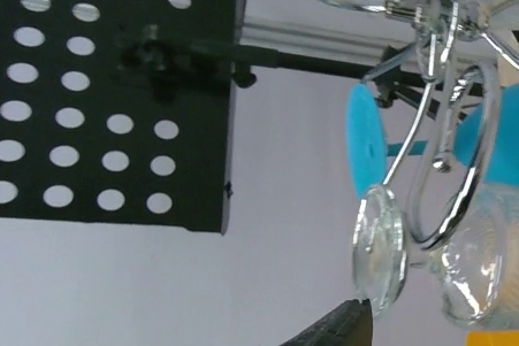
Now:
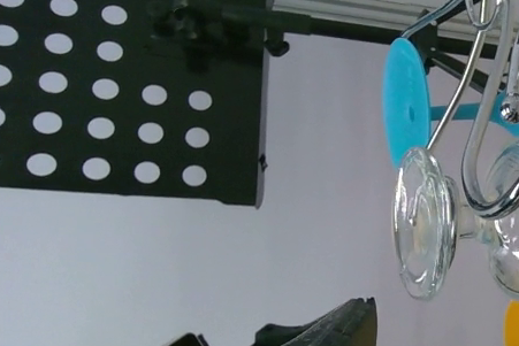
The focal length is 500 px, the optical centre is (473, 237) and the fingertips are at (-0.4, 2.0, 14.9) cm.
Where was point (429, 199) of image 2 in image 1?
[384, 230]
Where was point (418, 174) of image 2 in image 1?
[376, 207]
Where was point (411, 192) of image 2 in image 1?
[370, 222]
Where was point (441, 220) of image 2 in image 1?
[394, 249]
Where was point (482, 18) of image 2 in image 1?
[431, 73]
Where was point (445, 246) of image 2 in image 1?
[396, 273]
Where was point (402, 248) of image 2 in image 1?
[358, 272]
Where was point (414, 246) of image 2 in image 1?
[369, 271]
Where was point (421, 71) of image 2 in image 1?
[378, 114]
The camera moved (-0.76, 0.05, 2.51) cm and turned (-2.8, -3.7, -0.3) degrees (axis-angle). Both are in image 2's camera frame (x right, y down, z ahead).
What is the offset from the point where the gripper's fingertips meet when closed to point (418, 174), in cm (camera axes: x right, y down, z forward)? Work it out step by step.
In image 1: (376, 207)
Lens distortion: small
Corrected for the turn = (376, 207) rotated by (2.8, 3.7, 0.3) degrees = (409, 182)
Disparity in x = 409 - 418 = -9 px, too small to triangulate
Depth by eye: about 17.7 cm
Right of the camera = (x - centre x) * depth / focal length = (418 - 473) * 17.7 / 500 = -1.9 cm
Down from the camera = (y - centre y) * depth / focal length = (174 - 237) * 17.7 / 500 = -2.2 cm
From the fingertips = (right, down, depth) - fingertips = (-1.9, -2.2, 17.7) - (-0.4, 2.0, 14.9) = (-1.5, -4.2, 2.8) cm
Would the fingertips close on that exact spot? no
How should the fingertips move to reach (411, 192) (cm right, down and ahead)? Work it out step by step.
In image 1: (370, 222)
Lens distortion: small
Corrected for the turn = (370, 222) rotated by (2.8, 3.7, 0.3) degrees = (403, 197)
Disparity in x = 403 - 411 = -8 px, too small to triangulate
Depth by eye: about 18.4 cm
Right of the camera = (x - centre x) * depth / focal length = (411 - 473) * 18.4 / 500 = -2.3 cm
Down from the camera = (y - centre y) * depth / focal length = (192 - 237) * 18.4 / 500 = -1.7 cm
From the fingertips = (right, down, depth) - fingertips = (-2.3, -1.7, 18.4) - (-0.4, 2.0, 14.9) = (-1.9, -3.7, 3.5) cm
Would the fingertips close on that exact spot? no
